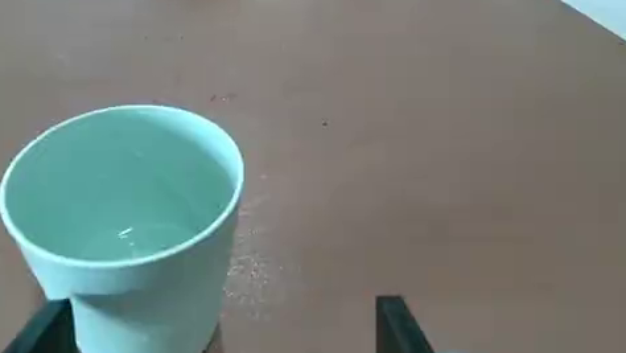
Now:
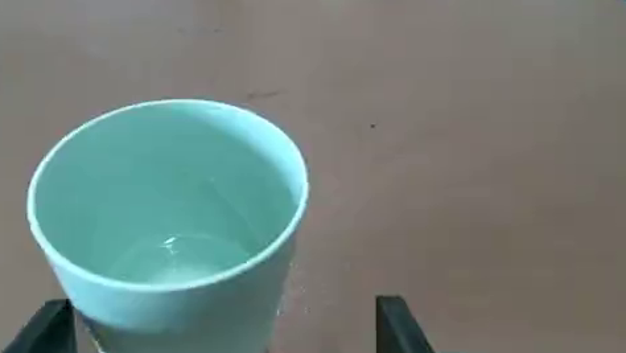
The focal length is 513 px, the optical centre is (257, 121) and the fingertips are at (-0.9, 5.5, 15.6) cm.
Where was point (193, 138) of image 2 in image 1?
[147, 138]
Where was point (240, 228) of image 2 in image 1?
[190, 216]
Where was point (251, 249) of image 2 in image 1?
[195, 231]
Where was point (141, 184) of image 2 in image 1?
[103, 180]
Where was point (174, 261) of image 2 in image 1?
[134, 250]
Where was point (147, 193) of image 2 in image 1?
[108, 188]
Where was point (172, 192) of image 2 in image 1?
[130, 186]
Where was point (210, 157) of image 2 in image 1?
[163, 155]
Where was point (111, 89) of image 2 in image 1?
[77, 95]
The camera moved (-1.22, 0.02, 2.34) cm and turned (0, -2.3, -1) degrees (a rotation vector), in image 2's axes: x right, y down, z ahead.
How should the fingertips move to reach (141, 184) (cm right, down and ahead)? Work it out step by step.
In image 1: (103, 180)
Lens distortion: small
Without the rotation = (103, 180) rotated by (0, 2.3, 1) degrees = (124, 177)
Parallax in x = 124 - 141 = -17 px
Pixels from centre = 124 - 257 = -133 px
Depth = (focal length * move right - pixels from centre * move ahead) / parallax = (513 * (-1.22) - (-133) * 2.34) / (-17) = (-625.86 - (-311.22)) / (-17) = -314.64 / (-17) = 18.5 cm
Right of the camera = (x - centre x) * depth / focal length = (141 - 257) * 18.5 / 513 = -4.2 cm
Down from the camera = (y - centre y) * depth / focal length = (184 - 121) * 18.5 / 513 = 2.3 cm
Offset = (right, down, depth) - fingertips = (-4.2, 2.3, 18.5) - (-0.9, 5.5, 15.6) = (-3.3, -3.2, 2.9) cm
Would closing now pinch that exact spot? no
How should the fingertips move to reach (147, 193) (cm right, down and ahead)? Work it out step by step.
In image 1: (108, 188)
Lens distortion: small
Without the rotation = (108, 188) rotated by (0, 2.3, 1) degrees = (129, 185)
Parallax in x = 129 - 147 = -18 px
Pixels from centre = 129 - 257 = -128 px
Depth = (focal length * move right - pixels from centre * move ahead) / parallax = (513 * (-1.22) - (-128) * 2.34) / (-18) = (-625.86 - (-299.52)) / (-18) = -326.34 / (-18) = 18.1 cm
Right of the camera = (x - centre x) * depth / focal length = (147 - 257) * 18.1 / 513 = -3.9 cm
Down from the camera = (y - centre y) * depth / focal length = (193 - 121) * 18.1 / 513 = 2.5 cm
Offset = (right, down, depth) - fingertips = (-3.9, 2.5, 18.1) - (-0.9, 5.5, 15.6) = (-3.0, -3.0, 2.5) cm
Would closing now pinch that exact spot? no
